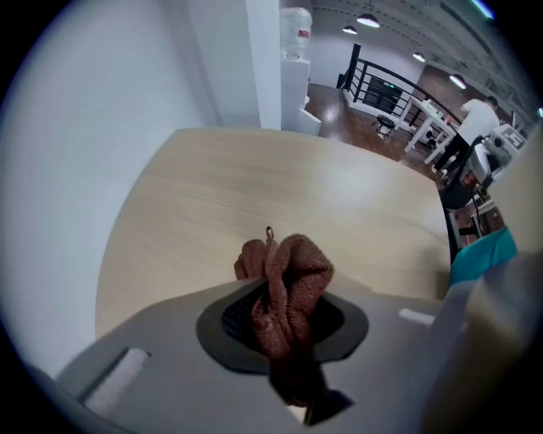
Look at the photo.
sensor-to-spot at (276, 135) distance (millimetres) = 328
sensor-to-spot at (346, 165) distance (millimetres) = 283
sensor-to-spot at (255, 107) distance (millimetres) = 535
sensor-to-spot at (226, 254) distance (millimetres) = 208
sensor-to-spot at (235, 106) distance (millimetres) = 534
